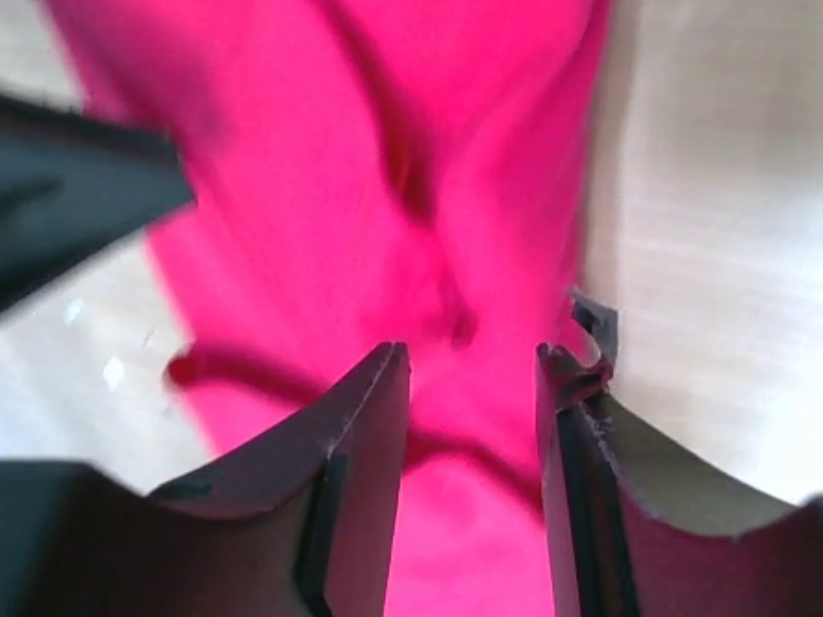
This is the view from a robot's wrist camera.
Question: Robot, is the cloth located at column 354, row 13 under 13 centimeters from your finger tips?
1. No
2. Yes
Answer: 2. Yes

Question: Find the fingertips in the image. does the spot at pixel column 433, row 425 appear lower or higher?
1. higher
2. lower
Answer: 2. lower

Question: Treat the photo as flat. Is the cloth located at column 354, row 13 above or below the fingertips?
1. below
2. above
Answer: 2. above

